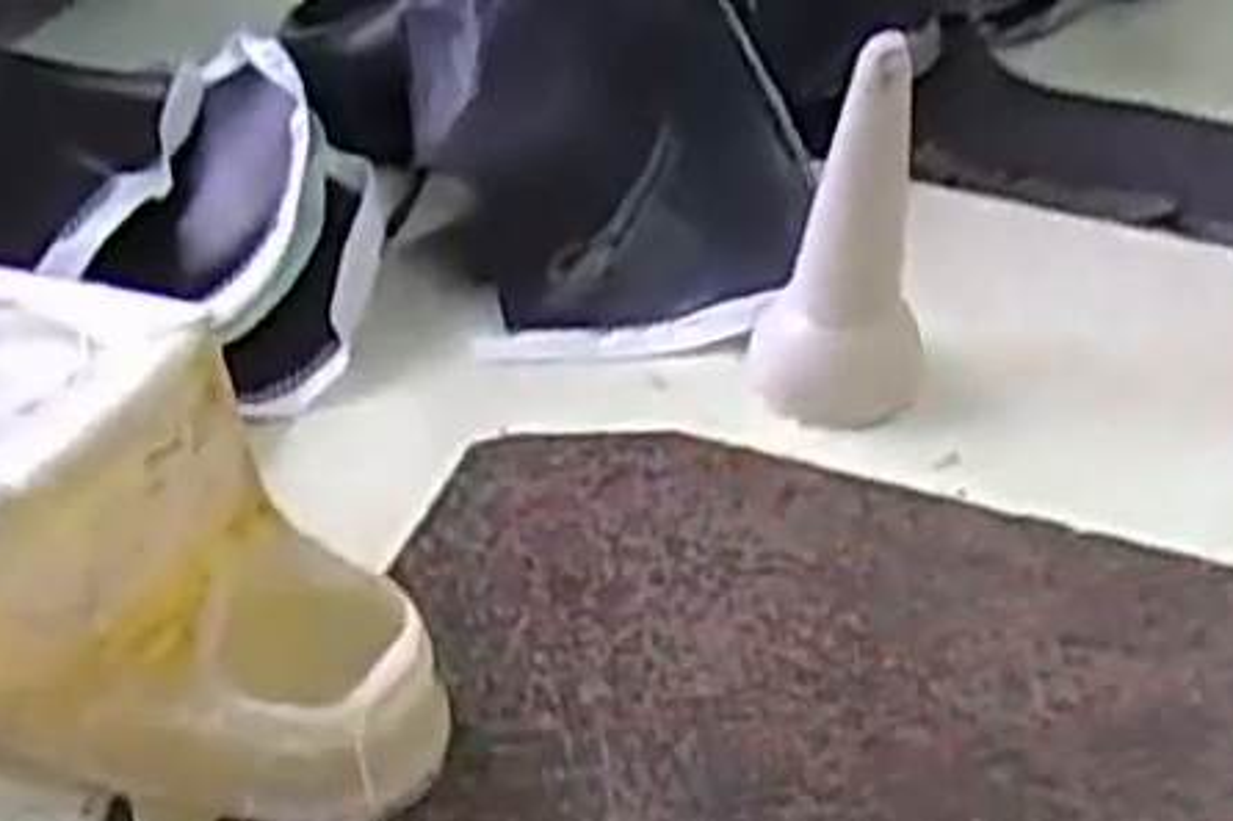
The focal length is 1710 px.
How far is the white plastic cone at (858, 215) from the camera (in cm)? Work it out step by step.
Edge pixels: (868, 40), (881, 424)
Physical size ≈ 14.9 cm
Size in the image = √((881 − 868)² + (424 − 40)²) = 384 px
Depth = focal length × physical size / size in the image = 1710 × 14.9 / 384 = 66.4 cm
